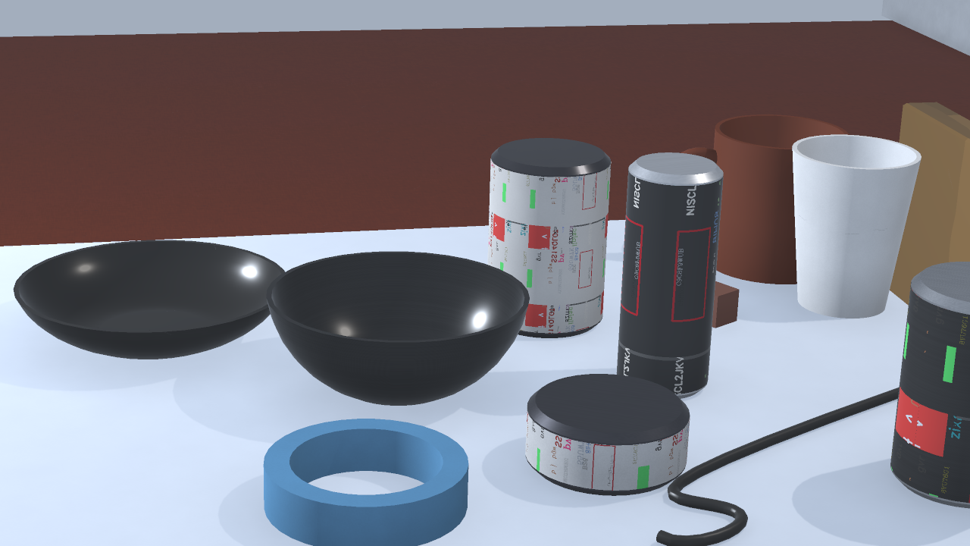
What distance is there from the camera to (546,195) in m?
1.109

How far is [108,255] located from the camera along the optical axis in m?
1.180

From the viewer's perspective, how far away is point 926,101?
5028 millimetres

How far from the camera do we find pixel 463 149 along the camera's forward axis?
4440 millimetres

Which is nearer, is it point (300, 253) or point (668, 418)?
point (668, 418)

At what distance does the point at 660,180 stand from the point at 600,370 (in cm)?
14.0

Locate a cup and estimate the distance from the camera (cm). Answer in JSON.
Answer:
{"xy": [849, 220], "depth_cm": 116.2}

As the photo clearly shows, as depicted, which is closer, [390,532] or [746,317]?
[390,532]

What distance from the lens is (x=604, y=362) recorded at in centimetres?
110.9

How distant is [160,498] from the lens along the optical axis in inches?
36.33

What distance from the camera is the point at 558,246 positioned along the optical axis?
1120mm

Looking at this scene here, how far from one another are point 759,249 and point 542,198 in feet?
0.670

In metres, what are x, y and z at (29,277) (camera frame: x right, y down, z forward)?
(-0.278, 0.003, 1.126)

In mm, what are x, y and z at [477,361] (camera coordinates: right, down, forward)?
(-4, 48, 1011)

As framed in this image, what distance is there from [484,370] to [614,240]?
326 mm

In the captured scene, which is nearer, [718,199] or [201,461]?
[201,461]

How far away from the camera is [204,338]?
1059mm

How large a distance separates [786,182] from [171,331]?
429 millimetres
